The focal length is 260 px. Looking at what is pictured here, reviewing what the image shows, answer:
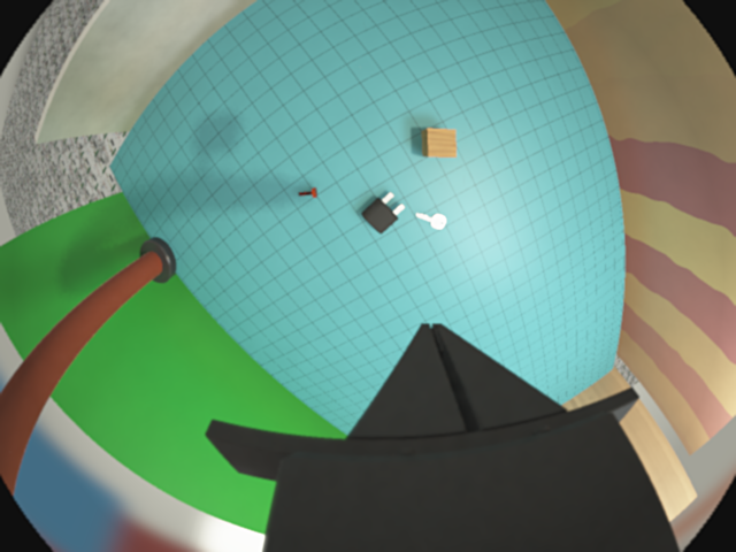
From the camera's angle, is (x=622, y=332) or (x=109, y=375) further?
(x=622, y=332)

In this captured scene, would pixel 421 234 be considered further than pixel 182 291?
No

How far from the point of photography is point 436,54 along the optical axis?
0.255 m

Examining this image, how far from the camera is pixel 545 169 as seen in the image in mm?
322

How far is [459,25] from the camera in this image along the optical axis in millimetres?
229

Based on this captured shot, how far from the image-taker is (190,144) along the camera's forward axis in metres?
0.302

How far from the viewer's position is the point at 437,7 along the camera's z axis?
0.217 metres

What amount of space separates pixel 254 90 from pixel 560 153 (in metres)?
0.476

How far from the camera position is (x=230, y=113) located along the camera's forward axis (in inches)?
11.32

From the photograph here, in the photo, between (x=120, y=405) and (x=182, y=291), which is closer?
(x=120, y=405)

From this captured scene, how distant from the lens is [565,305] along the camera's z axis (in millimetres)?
437

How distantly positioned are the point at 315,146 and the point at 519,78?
0.323 meters

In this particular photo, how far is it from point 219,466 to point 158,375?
0.222 metres

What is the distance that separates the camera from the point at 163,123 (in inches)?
11.02

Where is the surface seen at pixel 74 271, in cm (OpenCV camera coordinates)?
(-55.7, -0.8, 26.3)

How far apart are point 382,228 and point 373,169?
82mm

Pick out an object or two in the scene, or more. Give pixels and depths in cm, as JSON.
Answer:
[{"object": "bolt", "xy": [309, 193], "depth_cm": 33.8}, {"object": "charger", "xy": [381, 214], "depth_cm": 33.7}, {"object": "block", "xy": [438, 143], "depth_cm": 28.3}, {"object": "key", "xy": [434, 220], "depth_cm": 36.2}]

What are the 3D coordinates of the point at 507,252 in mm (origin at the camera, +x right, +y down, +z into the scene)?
(231, -39, 386)
